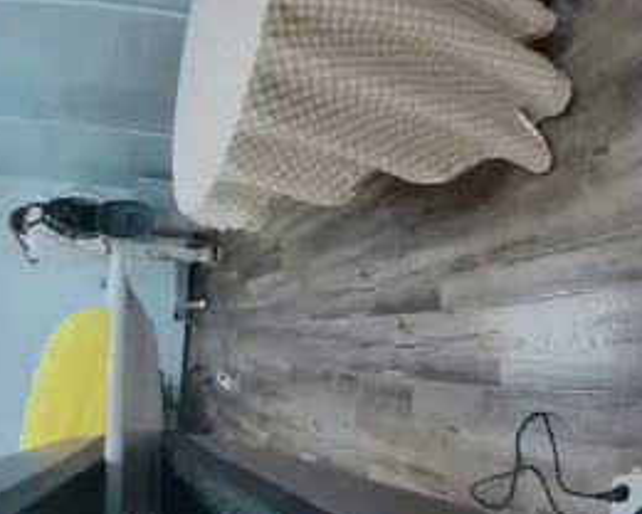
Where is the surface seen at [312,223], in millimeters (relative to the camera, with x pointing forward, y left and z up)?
(1832, 37, 156)

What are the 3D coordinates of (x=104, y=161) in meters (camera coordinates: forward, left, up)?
(2.614, 1.677, 0.801)

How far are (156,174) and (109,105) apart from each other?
1014 mm

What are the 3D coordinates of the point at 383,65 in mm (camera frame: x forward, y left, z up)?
(638, -124, 317)

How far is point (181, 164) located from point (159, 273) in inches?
78.84

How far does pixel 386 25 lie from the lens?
1.967 feet

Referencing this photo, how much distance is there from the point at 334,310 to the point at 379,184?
1.716 ft

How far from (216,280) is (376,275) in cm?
185.8

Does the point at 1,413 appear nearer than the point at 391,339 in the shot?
No

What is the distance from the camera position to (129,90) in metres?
1.856

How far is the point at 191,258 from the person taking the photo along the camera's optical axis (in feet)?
9.403

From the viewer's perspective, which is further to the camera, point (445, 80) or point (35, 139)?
point (35, 139)

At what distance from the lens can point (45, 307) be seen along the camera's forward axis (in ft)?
8.882

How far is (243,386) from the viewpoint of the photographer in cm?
225.0

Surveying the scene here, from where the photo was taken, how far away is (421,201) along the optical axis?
4.184 ft

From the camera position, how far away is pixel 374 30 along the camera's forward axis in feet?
1.980

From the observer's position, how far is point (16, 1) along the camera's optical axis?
1.060m

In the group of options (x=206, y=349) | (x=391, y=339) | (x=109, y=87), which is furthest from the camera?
(x=206, y=349)

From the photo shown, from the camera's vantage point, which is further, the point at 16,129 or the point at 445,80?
the point at 16,129

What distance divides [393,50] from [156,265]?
2641mm

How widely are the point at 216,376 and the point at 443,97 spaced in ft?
8.128

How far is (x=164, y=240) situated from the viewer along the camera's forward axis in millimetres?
2737

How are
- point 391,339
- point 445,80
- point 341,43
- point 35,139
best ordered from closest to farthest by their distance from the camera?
1. point 341,43
2. point 445,80
3. point 391,339
4. point 35,139
